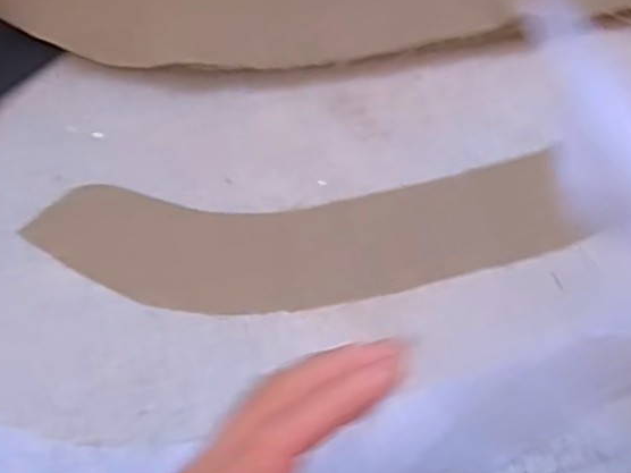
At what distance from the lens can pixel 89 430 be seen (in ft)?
1.302

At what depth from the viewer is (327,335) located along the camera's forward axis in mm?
394

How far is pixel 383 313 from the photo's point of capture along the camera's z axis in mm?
399

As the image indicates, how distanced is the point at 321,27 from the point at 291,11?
0.021 metres

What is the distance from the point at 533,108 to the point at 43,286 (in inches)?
11.77

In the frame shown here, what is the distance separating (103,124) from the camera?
428 mm

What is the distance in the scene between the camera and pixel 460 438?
0.374m

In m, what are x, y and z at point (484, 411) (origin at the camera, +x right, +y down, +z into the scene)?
(0.090, 0.091, 0.378)

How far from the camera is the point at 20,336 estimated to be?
0.413 metres

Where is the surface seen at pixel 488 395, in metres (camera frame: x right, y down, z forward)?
(0.093, 0.083, 0.380)

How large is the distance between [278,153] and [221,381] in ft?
0.427

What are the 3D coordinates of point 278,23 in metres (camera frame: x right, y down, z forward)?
(-0.020, -0.127, 0.424)

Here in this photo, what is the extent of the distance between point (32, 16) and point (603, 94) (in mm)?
339

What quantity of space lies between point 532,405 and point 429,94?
0.184 metres

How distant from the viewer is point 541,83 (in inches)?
16.52

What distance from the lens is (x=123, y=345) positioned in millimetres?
403

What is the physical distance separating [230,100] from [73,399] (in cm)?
18.5

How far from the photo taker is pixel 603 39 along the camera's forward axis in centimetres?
41.6
